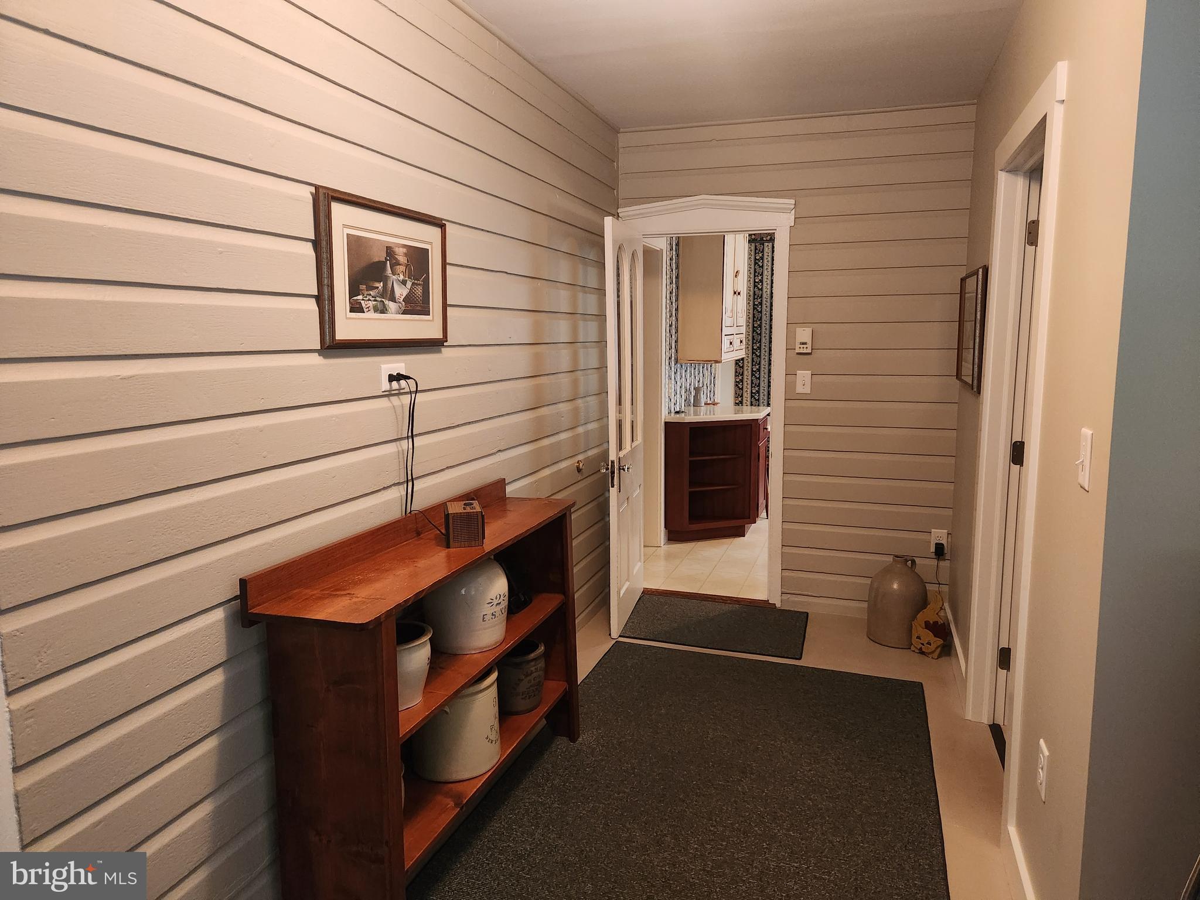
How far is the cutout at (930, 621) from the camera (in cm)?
360.9
